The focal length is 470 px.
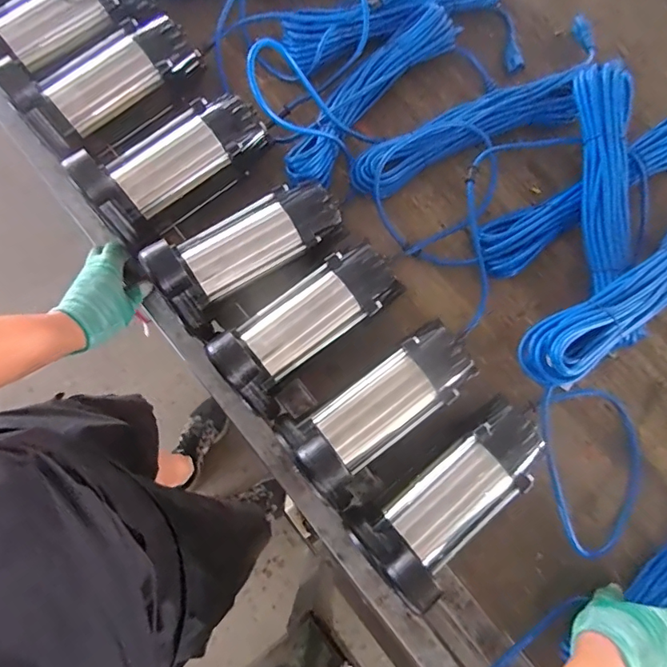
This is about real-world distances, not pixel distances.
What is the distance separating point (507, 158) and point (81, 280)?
1.940ft

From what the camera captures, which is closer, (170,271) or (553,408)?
(170,271)

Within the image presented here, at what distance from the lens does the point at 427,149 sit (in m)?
0.64

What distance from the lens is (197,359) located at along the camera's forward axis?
0.62 meters

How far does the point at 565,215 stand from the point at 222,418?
3.331 ft

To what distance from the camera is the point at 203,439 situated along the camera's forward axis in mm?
1289

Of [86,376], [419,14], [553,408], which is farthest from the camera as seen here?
[86,376]

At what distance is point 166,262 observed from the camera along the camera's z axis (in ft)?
1.59

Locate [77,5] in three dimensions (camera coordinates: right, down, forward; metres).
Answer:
(-0.345, -0.442, 0.636)

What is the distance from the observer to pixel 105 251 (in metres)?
0.58

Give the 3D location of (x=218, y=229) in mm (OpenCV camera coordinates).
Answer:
(-137, -124, 562)

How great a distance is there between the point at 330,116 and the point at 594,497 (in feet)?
1.98

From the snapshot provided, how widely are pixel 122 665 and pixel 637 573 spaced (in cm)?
55.8

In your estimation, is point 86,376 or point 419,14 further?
point 86,376

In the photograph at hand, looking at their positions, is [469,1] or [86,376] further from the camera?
[86,376]

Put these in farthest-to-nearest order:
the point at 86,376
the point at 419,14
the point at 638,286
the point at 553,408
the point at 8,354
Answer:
1. the point at 86,376
2. the point at 419,14
3. the point at 553,408
4. the point at 638,286
5. the point at 8,354

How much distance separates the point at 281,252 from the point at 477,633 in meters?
0.52

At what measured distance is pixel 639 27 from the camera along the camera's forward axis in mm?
718

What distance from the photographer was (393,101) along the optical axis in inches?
27.18

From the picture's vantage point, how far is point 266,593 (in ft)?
4.05

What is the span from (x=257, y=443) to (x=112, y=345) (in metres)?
1.01

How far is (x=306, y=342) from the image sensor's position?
1.814ft

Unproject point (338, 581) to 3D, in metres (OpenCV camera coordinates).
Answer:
(0.013, 0.614, 1.153)
